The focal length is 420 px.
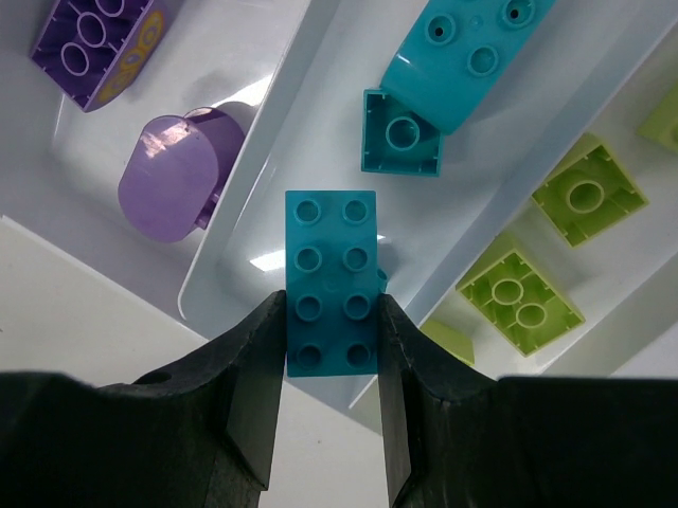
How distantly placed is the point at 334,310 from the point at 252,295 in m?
0.105

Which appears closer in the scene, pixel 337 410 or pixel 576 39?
pixel 576 39

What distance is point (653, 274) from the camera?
0.184 m

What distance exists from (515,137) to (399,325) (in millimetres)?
107

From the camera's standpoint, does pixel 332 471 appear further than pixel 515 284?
Yes

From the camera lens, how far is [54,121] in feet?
0.689

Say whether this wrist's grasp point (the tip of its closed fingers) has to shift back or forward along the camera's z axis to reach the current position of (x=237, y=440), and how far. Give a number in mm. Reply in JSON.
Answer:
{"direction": "back", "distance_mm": 69}

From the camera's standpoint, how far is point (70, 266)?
0.254m

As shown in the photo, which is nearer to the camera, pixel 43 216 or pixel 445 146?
pixel 445 146

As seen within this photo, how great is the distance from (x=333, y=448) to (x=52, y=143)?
246 millimetres

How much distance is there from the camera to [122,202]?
187mm

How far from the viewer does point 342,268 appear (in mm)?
140

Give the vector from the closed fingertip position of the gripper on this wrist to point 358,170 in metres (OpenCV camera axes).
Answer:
(0.010, -0.056, 0.042)

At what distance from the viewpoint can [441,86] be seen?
13.3 cm

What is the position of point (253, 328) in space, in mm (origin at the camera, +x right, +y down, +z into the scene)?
(-24, 20, 106)

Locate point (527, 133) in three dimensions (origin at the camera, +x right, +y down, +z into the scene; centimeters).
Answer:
(7.4, -4.9, 17.0)

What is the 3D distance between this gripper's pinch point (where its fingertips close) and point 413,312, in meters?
0.065

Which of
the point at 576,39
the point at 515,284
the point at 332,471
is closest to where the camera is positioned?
the point at 576,39

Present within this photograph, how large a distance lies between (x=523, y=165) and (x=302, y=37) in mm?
102

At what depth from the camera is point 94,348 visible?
0.925ft

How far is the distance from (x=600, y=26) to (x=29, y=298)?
0.348 meters

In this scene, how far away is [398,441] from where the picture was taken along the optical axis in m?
0.079

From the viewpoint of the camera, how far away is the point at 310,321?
5.46 inches

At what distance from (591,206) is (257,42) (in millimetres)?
151

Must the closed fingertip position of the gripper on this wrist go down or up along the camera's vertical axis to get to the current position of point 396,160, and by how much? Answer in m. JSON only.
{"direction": "up", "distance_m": 0.055}

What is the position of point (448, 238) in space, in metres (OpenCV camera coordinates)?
(0.047, -0.006, 0.195)

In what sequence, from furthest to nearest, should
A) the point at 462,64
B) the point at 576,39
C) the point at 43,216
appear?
the point at 43,216 > the point at 576,39 > the point at 462,64
